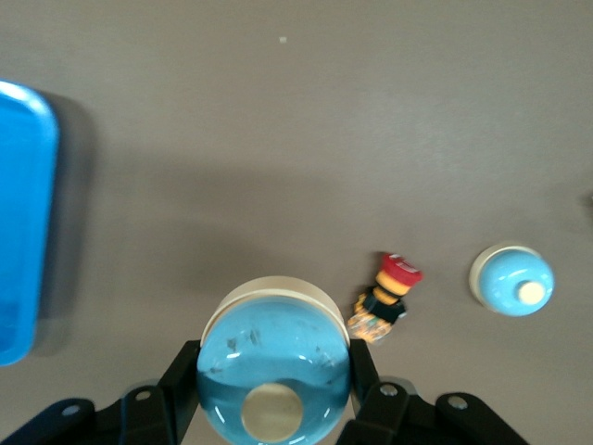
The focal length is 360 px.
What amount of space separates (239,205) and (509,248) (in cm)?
24.6

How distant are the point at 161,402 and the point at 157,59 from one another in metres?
0.294

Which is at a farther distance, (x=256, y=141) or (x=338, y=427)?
(x=338, y=427)

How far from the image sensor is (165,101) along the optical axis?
0.317 metres

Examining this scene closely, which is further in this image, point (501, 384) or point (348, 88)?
point (501, 384)

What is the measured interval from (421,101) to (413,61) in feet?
0.110

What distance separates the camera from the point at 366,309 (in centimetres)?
31.9

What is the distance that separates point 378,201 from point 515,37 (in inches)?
6.86

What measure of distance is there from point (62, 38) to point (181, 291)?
249 mm

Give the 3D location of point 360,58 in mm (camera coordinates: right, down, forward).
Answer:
(53, -140, 303)

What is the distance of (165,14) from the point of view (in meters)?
0.304

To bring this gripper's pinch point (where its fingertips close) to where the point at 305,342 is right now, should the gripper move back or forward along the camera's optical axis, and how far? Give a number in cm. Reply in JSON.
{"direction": "back", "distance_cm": 4.1}

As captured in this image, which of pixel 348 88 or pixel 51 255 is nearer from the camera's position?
pixel 348 88

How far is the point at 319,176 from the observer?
32.3 centimetres

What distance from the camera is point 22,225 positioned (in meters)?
0.343

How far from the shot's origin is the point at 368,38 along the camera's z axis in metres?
0.300

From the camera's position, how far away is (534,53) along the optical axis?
295 millimetres

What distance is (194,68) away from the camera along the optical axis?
31.0 cm

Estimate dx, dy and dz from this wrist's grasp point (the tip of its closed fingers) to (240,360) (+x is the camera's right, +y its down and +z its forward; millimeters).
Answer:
(-9, -14, -45)

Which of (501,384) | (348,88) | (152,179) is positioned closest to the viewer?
(348,88)

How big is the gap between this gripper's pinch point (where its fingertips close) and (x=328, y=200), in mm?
186

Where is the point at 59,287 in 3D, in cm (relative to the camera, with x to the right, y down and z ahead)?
(-23.9, 6.4, 35.6)

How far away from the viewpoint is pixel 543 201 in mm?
318

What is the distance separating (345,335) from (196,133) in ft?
0.802

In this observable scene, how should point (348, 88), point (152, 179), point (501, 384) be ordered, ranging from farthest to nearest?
1. point (501, 384)
2. point (152, 179)
3. point (348, 88)

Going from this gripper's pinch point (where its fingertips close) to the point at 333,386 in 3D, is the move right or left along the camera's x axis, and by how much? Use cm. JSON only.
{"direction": "right", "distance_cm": 2.3}

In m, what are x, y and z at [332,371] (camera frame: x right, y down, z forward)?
(0.012, 0.051, 0.124)
